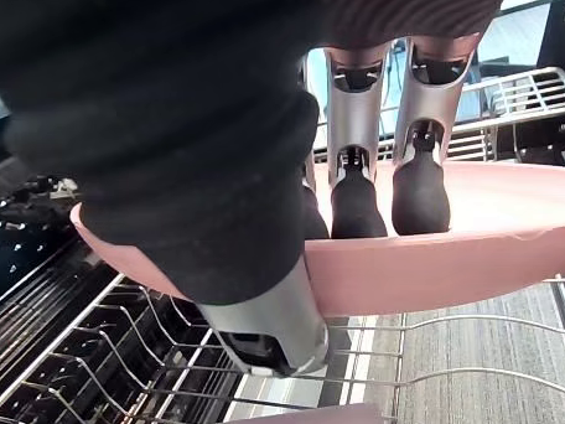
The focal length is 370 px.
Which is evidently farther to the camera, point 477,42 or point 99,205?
point 477,42

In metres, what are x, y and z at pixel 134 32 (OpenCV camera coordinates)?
(-0.016, -0.019, 0.041)

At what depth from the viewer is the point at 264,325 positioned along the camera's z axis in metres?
0.08

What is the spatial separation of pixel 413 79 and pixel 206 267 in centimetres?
9.1

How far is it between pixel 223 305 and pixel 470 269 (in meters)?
0.06

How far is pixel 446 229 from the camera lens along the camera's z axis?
121 millimetres

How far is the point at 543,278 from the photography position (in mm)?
93

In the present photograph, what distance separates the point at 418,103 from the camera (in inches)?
4.88

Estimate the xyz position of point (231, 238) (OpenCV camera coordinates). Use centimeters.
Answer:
(-0.8, 0.4, 6.0)

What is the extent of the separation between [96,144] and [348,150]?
10.4cm

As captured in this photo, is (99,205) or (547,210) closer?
(99,205)

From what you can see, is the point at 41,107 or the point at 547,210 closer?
the point at 41,107

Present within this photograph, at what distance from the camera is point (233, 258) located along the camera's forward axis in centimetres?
6.7

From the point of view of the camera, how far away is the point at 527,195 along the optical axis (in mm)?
184

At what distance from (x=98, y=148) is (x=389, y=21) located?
57mm

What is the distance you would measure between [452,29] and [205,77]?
6.1 centimetres

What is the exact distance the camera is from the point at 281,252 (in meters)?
0.07

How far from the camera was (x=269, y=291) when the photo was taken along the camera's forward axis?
7.6cm

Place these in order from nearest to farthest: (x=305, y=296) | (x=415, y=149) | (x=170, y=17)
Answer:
(x=170, y=17) → (x=305, y=296) → (x=415, y=149)

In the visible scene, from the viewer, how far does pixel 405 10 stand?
0.07 m

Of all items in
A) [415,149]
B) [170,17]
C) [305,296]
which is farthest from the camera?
[415,149]

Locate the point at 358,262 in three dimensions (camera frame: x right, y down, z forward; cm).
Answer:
(1.8, 1.2, 8.6)
